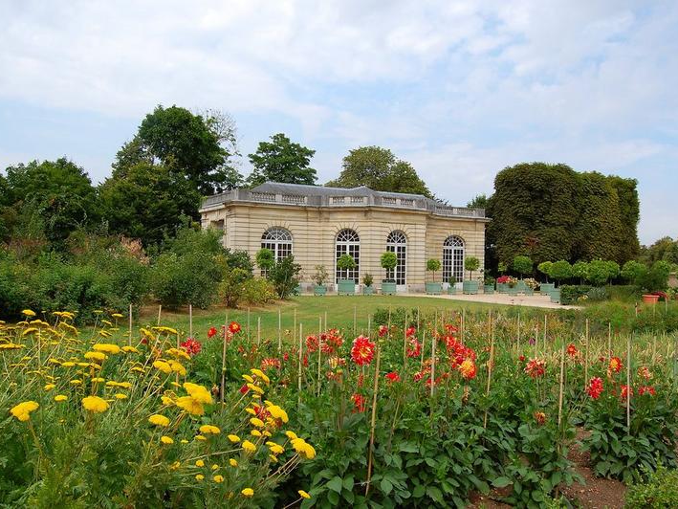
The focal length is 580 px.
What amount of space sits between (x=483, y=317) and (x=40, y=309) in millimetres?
7698

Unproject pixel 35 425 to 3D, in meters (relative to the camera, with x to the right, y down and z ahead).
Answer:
(-1.17, 0.66, 2.26)

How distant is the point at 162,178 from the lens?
1220 inches

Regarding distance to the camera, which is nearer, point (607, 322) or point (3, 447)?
point (3, 447)

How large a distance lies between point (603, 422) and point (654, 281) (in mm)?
18704

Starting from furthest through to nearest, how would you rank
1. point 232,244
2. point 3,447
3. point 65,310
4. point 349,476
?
point 232,244 > point 65,310 > point 349,476 > point 3,447

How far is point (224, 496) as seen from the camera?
2.11m

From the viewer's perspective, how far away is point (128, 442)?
211 centimetres

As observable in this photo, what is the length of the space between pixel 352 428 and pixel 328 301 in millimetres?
15750

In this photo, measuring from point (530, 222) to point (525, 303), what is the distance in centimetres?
1575

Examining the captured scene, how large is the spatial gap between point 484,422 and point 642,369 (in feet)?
5.45

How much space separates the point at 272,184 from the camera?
29.4 metres

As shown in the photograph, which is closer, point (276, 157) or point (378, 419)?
point (378, 419)

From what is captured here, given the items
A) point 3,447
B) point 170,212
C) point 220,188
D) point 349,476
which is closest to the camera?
point 3,447

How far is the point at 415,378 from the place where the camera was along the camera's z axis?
3.82 m

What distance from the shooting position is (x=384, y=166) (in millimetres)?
40593

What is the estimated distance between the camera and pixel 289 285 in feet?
60.5

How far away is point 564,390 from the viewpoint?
4.44 meters

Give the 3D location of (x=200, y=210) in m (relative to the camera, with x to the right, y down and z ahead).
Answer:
(-7.08, -2.22, 29.83)

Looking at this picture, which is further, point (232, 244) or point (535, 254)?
point (535, 254)

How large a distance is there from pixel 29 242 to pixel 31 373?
11.0 metres

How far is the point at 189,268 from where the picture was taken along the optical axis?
1268 centimetres

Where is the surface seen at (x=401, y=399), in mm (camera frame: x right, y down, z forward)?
(339, 790, 3174)
